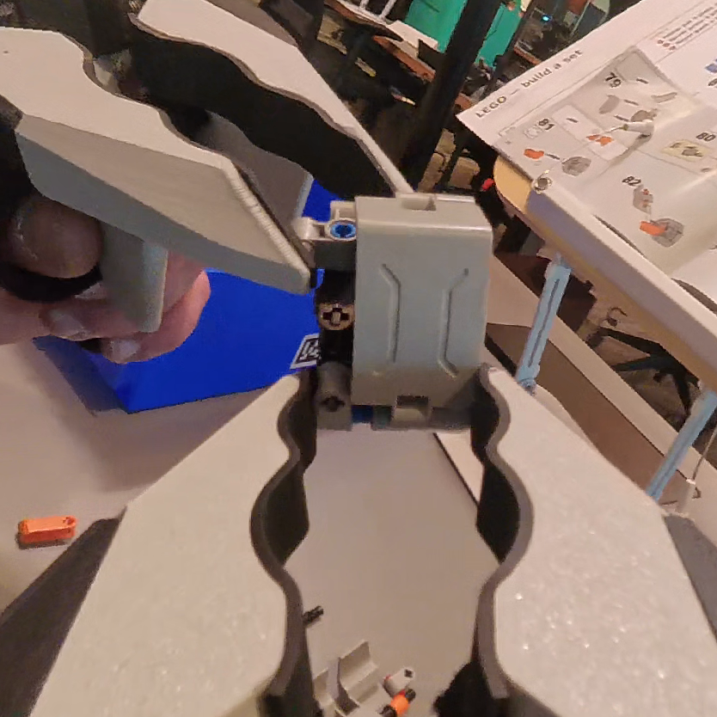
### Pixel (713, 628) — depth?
7.2 centimeters

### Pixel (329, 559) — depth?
36.5 centimeters

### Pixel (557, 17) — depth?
519.7 centimeters

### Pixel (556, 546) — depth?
8.5 centimeters

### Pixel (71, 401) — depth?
39.1 centimeters

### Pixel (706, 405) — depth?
40.0 centimeters

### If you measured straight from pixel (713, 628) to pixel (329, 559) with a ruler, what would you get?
30.9 centimeters

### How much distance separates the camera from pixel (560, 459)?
10.1 centimeters

